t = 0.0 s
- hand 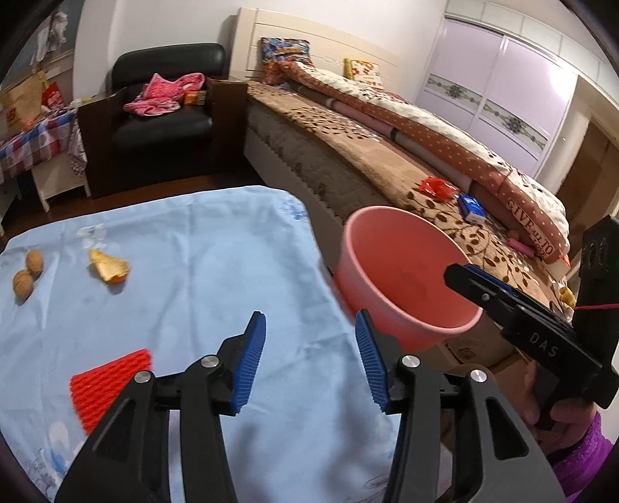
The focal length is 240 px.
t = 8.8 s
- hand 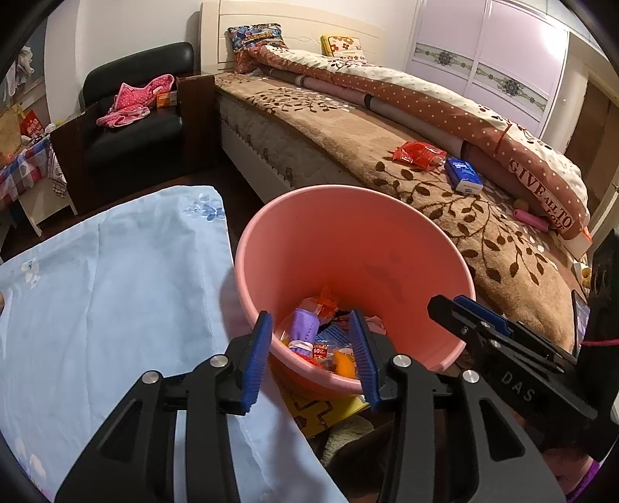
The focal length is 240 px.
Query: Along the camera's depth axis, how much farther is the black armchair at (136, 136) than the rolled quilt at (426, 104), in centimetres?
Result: 36.7
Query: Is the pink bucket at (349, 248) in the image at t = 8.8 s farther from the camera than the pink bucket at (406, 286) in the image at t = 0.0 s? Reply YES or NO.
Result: NO
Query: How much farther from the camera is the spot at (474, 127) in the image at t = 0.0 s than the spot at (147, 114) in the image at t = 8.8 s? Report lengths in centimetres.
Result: 102.8
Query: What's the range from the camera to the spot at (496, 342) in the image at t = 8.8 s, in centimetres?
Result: 8.4
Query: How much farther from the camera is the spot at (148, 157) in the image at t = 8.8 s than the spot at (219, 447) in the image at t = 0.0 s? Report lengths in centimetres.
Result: 86.3
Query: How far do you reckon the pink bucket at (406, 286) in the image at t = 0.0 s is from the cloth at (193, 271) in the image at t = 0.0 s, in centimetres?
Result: 36.6
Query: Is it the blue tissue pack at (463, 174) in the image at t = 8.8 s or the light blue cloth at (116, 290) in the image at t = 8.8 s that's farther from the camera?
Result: blue tissue pack
